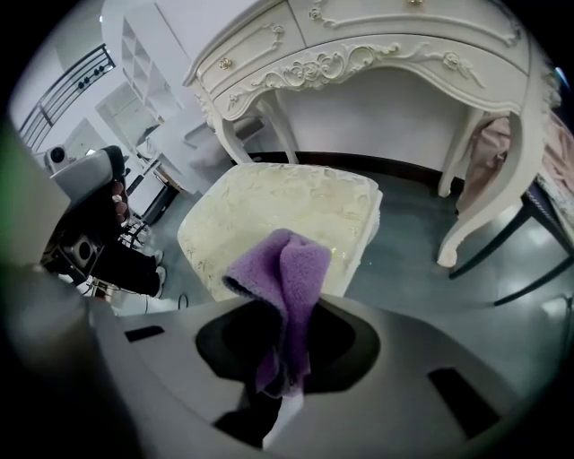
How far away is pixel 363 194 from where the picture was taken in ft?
0.51

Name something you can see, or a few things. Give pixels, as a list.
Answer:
- purple cloth (280,270)
- white carved desk (386,55)

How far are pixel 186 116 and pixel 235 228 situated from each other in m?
1.18

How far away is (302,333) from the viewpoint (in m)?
0.08

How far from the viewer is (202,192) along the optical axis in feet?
3.38

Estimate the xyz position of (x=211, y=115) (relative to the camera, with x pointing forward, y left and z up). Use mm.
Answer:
(416, 327, 457)

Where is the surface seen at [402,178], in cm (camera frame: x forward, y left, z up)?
(61.7, -63.9, 26.8)

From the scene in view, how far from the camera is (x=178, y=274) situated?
0.85 meters

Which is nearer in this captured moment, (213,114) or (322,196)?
(322,196)

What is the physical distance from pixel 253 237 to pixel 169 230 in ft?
5.65

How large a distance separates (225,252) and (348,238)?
0.15 metres

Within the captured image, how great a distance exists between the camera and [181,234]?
0.24m

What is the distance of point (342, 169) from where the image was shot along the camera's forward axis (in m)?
0.82

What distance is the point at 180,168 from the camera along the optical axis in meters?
0.82

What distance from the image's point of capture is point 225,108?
1.101 ft

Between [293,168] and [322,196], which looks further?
[293,168]

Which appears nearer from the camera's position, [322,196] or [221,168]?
[322,196]

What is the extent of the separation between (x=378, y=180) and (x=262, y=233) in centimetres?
78.6
